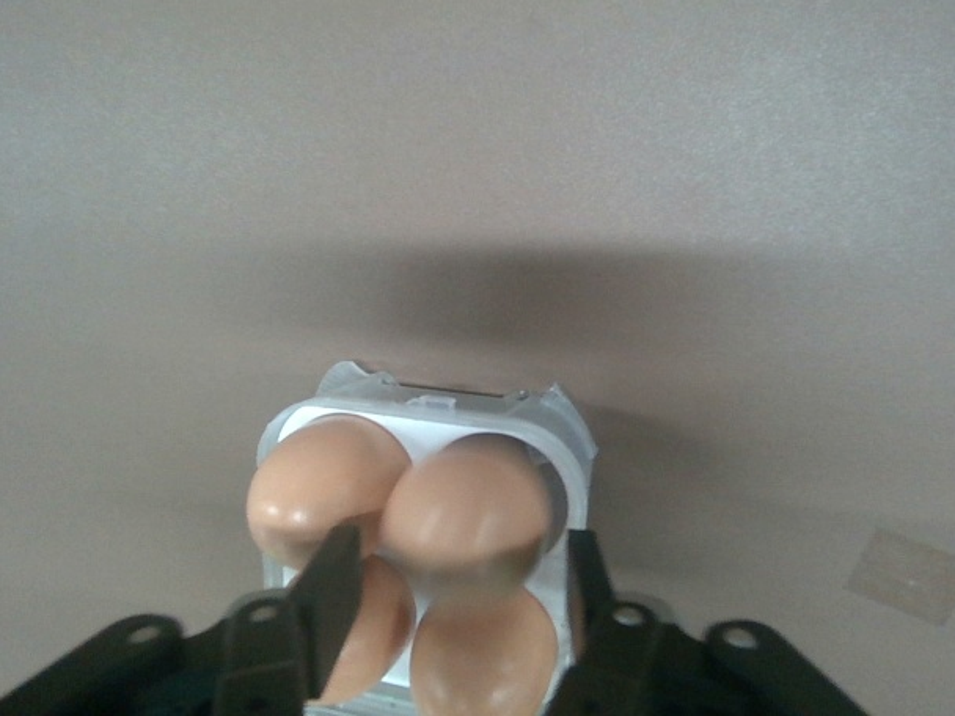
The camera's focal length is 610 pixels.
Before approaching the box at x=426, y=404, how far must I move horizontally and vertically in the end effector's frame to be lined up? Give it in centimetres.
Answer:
1.3 cm to the left; 3.8 cm up
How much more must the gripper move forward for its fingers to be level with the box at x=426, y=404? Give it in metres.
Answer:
0.025 m
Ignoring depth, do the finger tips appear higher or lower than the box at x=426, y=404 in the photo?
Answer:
lower
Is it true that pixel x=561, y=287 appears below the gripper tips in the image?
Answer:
no
